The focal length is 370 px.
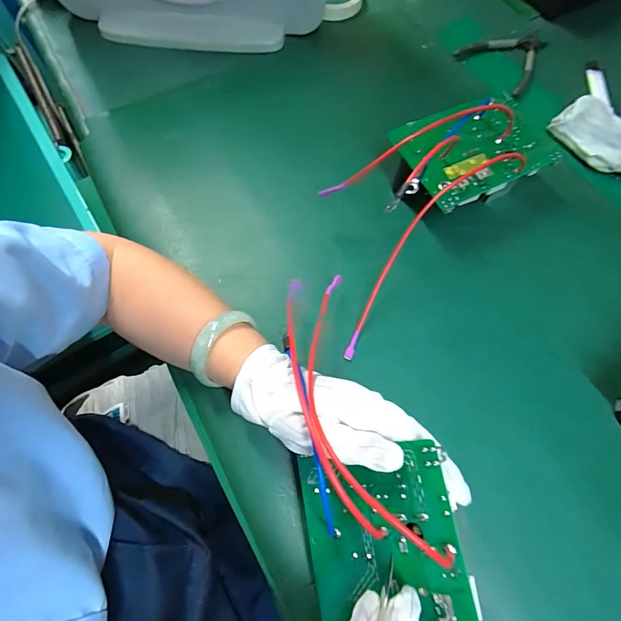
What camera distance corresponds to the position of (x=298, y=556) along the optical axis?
11.63 inches

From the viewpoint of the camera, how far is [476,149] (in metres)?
0.40

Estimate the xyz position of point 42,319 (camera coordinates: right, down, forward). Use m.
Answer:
(-0.187, 0.006, 0.255)

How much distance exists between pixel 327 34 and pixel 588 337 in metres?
0.53

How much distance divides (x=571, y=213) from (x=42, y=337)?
53.5 centimetres

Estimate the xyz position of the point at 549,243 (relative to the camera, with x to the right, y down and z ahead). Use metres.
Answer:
(0.269, -0.075, 0.412)

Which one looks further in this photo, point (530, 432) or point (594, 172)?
point (594, 172)

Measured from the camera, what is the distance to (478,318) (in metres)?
0.39

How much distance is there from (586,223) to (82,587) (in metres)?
0.57

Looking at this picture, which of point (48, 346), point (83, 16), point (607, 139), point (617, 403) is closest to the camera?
point (48, 346)

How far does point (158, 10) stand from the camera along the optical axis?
49.1 cm

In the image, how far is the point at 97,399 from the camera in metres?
0.47

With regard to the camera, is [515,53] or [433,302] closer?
[433,302]

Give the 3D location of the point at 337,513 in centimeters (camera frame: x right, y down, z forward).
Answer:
(1.9, 14.4, 26.0)

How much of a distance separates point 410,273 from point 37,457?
351mm

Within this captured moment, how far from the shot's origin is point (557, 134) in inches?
18.32

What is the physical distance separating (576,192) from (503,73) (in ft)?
0.66

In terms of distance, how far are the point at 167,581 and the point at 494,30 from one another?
2.658ft

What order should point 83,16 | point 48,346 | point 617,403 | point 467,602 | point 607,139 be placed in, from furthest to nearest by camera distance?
1. point 83,16
2. point 607,139
3. point 617,403
4. point 48,346
5. point 467,602

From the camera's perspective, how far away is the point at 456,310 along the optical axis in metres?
0.39

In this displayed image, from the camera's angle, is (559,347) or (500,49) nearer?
(559,347)

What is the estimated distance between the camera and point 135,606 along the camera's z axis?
1.086 feet

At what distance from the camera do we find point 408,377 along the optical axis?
364 mm
